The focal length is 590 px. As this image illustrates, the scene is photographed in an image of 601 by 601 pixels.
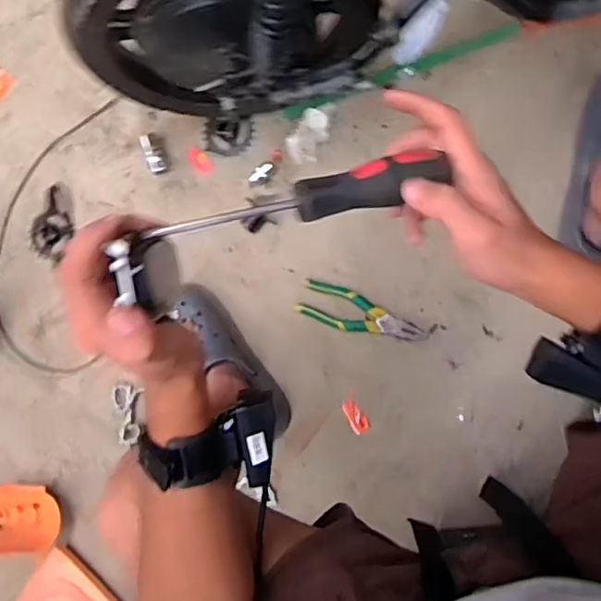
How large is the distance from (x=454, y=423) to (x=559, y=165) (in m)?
0.41

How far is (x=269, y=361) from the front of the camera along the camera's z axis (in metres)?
0.93

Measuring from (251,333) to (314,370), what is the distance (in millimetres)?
118

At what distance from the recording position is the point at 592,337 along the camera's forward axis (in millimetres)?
404

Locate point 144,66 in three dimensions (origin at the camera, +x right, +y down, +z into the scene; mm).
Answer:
(-207, -311, 784)

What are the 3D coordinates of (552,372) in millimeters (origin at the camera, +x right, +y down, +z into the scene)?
(178, 51, 417)

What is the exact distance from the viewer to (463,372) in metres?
0.88

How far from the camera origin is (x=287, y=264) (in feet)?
3.07

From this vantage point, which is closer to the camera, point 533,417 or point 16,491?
point 533,417

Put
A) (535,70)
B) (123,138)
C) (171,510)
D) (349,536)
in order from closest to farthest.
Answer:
(171,510)
(349,536)
(535,70)
(123,138)

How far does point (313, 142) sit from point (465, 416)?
0.48 m

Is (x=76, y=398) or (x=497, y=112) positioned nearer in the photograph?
(x=497, y=112)

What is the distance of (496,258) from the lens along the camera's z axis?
36.1cm

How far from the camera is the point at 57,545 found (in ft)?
3.22

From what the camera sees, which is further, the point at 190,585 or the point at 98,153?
the point at 98,153

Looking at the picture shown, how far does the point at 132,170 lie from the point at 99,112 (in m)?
0.13

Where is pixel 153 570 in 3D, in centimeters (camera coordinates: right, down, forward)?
(-10.5, 19.3, 42.3)

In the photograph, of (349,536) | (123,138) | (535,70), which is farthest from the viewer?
(123,138)

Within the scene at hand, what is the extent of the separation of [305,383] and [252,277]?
18.7 cm

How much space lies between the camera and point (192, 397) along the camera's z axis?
0.41 metres

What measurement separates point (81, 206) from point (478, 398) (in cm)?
71.9

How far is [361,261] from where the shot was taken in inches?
36.42

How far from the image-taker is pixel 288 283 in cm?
93.5
